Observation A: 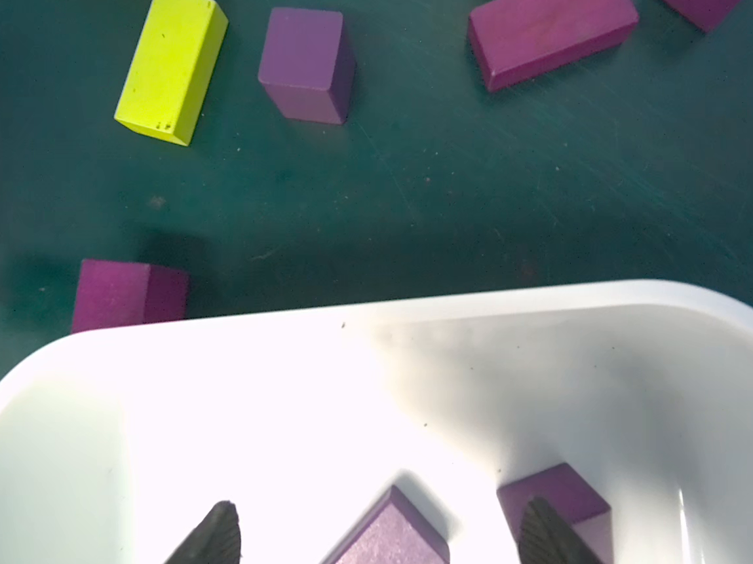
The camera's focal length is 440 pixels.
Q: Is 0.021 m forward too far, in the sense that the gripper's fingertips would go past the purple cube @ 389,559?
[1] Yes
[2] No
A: [2] No
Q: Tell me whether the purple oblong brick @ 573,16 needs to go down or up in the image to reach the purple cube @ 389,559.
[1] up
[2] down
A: [2] down
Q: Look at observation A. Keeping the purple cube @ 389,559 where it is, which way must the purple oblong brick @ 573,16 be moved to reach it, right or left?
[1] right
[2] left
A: [2] left
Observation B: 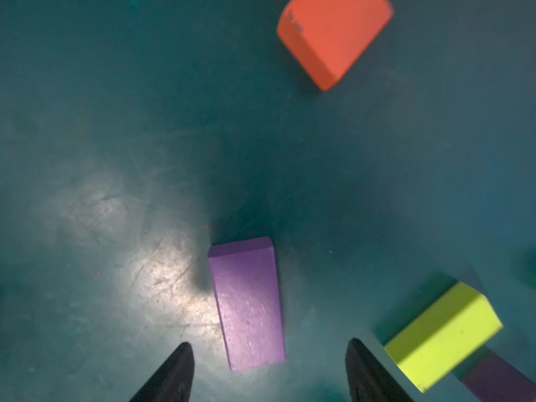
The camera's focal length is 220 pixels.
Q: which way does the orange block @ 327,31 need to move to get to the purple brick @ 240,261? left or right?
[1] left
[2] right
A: [1] left
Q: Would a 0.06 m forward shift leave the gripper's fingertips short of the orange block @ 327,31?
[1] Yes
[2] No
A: [2] No
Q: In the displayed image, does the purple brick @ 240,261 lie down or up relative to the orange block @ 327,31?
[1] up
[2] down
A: [2] down
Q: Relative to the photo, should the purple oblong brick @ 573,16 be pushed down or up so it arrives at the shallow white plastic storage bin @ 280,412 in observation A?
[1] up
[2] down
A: [2] down
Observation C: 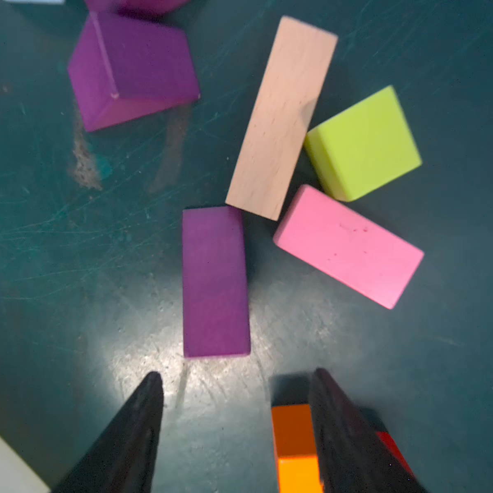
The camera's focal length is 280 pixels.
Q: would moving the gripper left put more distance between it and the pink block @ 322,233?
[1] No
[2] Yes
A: [2] Yes
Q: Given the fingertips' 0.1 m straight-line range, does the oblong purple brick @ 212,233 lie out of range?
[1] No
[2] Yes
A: [1] No
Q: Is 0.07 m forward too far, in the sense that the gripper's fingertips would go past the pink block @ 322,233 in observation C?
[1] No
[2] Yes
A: [2] Yes
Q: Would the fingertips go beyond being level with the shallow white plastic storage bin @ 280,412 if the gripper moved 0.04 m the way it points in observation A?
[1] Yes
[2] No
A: [2] No
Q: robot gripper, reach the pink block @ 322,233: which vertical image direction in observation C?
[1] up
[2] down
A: [1] up
